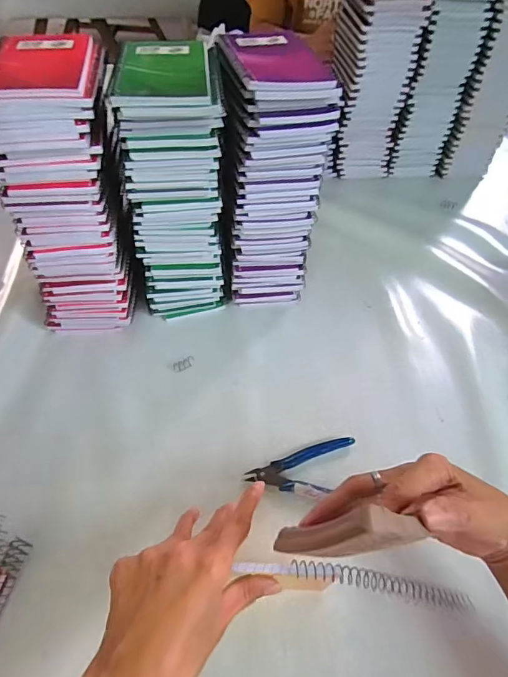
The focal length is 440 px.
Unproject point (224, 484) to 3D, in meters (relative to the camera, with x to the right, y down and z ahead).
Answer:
(-0.029, 0.143, 0.427)

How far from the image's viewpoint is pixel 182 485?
0.430 m

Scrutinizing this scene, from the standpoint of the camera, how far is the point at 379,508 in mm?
240

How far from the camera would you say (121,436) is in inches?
18.35

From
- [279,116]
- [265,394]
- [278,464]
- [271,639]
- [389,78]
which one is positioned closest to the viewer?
[271,639]

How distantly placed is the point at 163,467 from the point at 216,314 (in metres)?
0.216

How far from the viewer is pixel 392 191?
0.834 metres

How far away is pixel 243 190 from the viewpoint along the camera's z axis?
45.6cm

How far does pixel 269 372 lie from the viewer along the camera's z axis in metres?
0.519

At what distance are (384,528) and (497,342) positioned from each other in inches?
16.74

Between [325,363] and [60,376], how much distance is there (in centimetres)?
31.1

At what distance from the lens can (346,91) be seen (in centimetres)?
69.7

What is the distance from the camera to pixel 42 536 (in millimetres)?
394

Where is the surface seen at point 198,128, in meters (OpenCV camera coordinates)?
(-0.050, -0.190, 0.396)

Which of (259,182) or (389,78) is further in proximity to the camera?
(389,78)

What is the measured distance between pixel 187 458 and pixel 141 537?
8.4cm

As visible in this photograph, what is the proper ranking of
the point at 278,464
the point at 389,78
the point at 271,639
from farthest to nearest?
1. the point at 389,78
2. the point at 278,464
3. the point at 271,639

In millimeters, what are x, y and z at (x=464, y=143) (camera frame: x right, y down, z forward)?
(373, -347, 777)

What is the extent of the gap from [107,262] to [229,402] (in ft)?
0.664

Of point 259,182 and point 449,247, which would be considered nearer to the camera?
point 259,182

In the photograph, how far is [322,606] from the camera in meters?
0.369

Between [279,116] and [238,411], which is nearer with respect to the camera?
[279,116]

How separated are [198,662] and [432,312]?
0.488 metres
